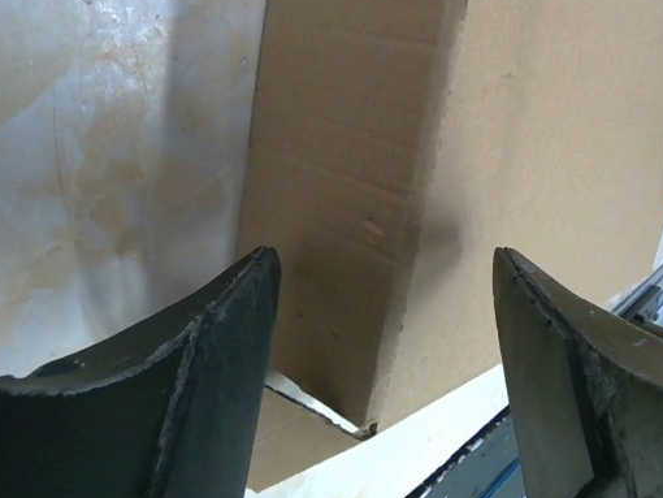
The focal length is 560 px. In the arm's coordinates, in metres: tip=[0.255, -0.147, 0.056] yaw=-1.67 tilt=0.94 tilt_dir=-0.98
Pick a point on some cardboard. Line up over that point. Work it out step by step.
Cardboard: at (495, 20)
Going straight down, the gripper lands at: (384, 262)
Error right in the picture ≈ 0.021 m
Error up in the picture ≈ 0.061 m
Picture right, in the arm's axes = (cos(yaw), sin(yaw)) = (cos(-1.67), sin(-1.67)) = (-0.099, -0.995)
Picture up, in the arm's axes = (-sin(yaw), cos(yaw)) = (0.995, -0.099)
Move = error right * picture right + error up * picture up = 0.021 * (-0.099, -0.995) + 0.061 * (0.995, -0.099) = (0.059, -0.027) m
Goal = tip + move = (0.255, -0.147) + (0.059, -0.027) = (0.314, -0.174) m
Distance to move = sqrt(0.059^2 + (-0.027)^2) = 0.065 m
Lined up already (within 0.02 m)? 0.065 >= 0.02, so no
